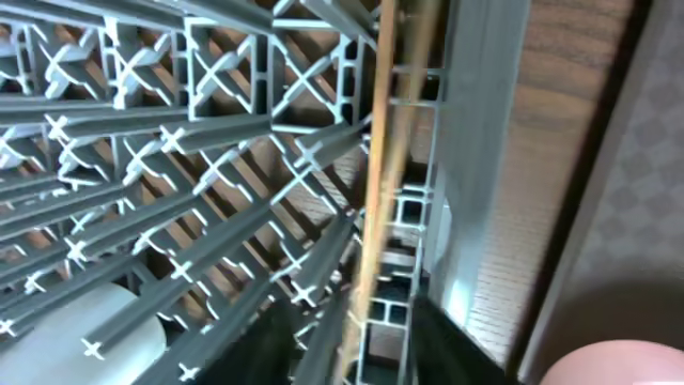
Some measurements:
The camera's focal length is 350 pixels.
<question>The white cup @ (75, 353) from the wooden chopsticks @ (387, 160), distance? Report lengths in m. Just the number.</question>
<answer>0.214</answer>
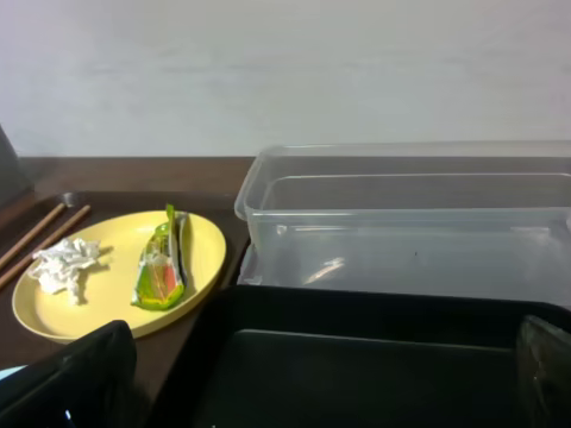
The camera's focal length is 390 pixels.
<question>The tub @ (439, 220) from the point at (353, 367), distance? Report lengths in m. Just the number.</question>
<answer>0.148</answer>
